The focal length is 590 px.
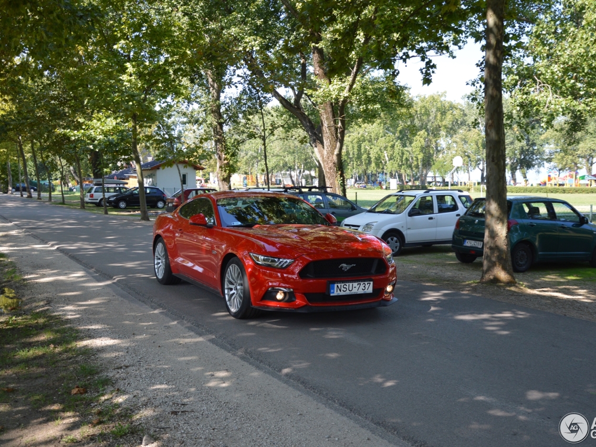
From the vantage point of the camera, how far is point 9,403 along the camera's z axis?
460cm

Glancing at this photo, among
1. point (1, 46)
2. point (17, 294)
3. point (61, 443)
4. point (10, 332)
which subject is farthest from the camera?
point (1, 46)

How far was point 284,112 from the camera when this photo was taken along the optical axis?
122ft

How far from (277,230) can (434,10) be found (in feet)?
22.9

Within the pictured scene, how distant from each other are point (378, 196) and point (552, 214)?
1728 inches

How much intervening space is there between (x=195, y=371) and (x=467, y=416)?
240cm

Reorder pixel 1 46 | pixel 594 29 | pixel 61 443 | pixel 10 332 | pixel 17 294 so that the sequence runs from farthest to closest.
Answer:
pixel 594 29
pixel 1 46
pixel 17 294
pixel 10 332
pixel 61 443

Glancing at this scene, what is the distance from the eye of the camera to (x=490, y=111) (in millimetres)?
9909

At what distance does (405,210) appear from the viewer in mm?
15005

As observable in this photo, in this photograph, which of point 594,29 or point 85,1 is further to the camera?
point 85,1

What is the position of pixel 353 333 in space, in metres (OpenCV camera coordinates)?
(0.63, 1.25, 6.63)

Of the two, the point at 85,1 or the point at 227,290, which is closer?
the point at 227,290

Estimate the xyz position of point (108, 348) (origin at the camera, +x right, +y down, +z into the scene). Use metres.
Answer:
(-1.95, 1.29, 6.05)

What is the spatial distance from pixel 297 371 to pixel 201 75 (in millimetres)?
28196

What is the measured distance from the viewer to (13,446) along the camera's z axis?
384 cm

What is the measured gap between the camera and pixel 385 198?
51.7ft

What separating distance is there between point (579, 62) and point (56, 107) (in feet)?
90.4

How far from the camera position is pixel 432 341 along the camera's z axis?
20.6 feet

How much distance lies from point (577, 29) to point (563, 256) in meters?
10.6

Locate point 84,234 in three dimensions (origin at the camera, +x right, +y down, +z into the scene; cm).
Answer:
(-713, 37, 1962)

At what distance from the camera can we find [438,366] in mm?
5413

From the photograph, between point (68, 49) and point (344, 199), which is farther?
point (344, 199)

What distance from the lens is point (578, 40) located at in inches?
729
